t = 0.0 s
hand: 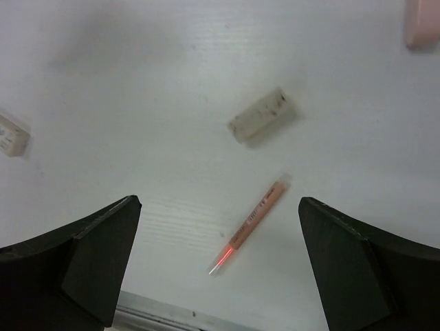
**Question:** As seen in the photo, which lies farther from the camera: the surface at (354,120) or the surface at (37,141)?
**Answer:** surface at (37,141)

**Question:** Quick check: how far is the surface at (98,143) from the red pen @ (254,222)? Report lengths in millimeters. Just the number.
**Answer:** 187

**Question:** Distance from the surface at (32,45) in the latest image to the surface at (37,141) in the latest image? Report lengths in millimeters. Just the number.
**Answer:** 107

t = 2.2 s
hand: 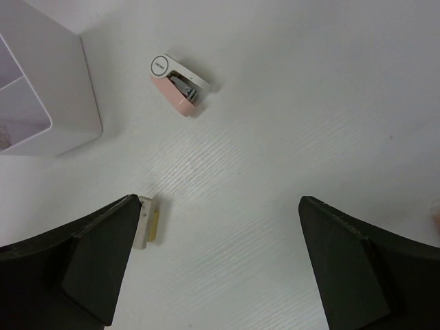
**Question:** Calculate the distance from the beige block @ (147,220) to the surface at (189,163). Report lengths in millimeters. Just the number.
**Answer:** 73

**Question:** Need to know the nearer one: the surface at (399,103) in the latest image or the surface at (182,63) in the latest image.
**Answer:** surface at (399,103) in the latest image

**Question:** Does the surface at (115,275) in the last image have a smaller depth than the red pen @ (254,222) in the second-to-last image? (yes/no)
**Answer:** yes

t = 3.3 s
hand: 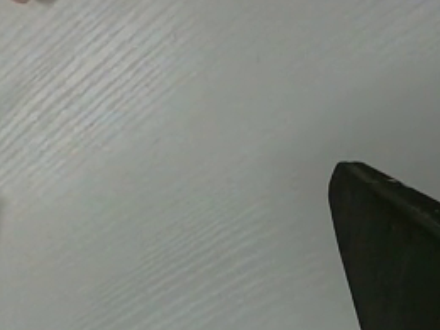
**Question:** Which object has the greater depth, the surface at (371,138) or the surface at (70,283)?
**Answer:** surface at (70,283)

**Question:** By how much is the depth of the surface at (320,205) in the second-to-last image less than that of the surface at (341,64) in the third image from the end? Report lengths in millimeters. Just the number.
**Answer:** 101

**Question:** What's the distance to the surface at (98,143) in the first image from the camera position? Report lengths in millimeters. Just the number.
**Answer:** 294

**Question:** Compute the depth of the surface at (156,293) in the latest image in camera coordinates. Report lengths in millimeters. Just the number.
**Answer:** 281

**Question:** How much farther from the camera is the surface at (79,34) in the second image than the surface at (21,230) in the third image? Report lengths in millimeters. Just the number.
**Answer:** 54

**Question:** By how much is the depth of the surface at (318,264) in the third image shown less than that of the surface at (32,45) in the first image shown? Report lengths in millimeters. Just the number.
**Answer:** 40

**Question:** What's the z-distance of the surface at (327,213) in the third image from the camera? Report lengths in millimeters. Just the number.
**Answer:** 260

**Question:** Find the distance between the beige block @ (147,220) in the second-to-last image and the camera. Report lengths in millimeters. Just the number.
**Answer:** 281

